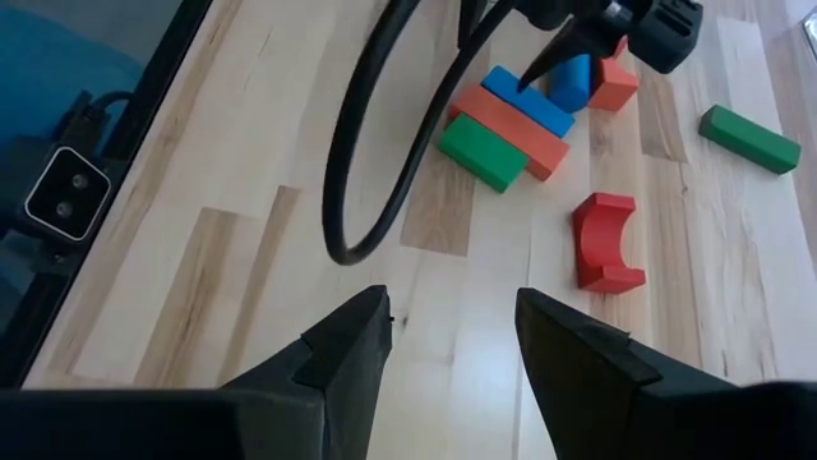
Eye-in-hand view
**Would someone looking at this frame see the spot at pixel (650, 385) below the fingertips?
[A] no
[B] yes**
[B] yes

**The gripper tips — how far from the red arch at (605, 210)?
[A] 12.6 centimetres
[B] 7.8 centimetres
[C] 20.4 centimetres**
[C] 20.4 centimetres

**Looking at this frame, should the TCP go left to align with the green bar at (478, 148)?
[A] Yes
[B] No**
[B] No

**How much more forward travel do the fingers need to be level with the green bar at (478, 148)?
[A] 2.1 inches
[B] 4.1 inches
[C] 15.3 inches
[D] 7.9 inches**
[D] 7.9 inches

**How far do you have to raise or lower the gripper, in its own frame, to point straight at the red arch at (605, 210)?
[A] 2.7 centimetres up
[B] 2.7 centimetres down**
[B] 2.7 centimetres down

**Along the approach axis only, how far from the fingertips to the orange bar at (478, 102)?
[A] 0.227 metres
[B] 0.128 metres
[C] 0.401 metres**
[A] 0.227 metres

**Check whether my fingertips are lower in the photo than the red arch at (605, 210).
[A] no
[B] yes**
[B] yes

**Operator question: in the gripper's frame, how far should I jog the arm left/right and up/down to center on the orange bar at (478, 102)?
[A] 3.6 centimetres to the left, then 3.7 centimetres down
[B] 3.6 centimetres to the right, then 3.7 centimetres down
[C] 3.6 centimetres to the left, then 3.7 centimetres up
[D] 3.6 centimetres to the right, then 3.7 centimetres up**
[D] 3.6 centimetres to the right, then 3.7 centimetres up

